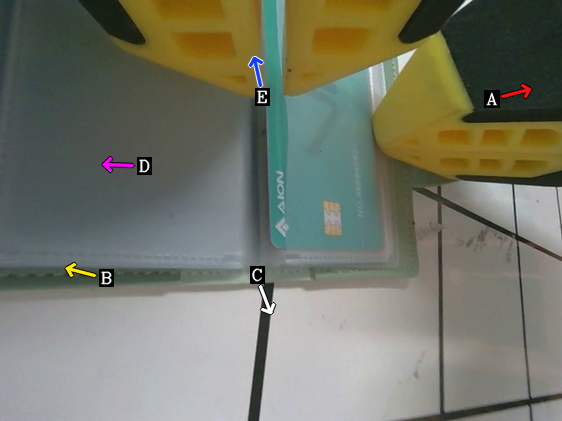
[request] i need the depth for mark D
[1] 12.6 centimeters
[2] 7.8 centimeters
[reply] 2
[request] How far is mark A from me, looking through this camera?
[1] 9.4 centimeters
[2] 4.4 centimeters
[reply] 1
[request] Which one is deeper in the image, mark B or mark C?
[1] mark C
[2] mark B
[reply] 1
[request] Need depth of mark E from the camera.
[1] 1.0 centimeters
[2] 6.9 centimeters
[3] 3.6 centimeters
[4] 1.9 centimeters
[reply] 2
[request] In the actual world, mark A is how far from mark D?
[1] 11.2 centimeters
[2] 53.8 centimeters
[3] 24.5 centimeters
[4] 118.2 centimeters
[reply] 1
